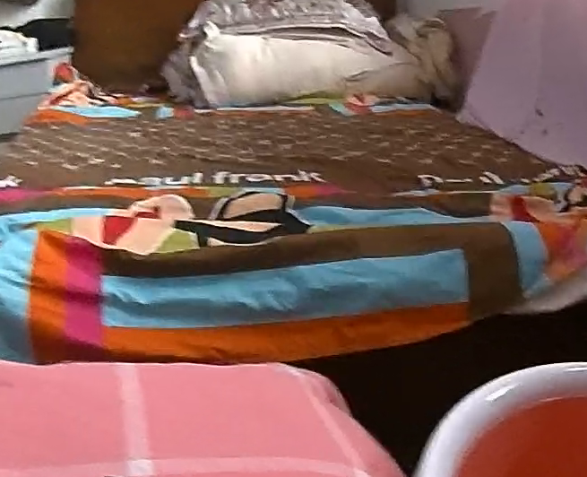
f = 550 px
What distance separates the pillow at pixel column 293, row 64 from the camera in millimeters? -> Approx. 1844 millimeters.
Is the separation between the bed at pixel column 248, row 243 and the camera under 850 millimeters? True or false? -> True.
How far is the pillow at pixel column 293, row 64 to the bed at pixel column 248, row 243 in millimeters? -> Approx. 1407 millimeters.
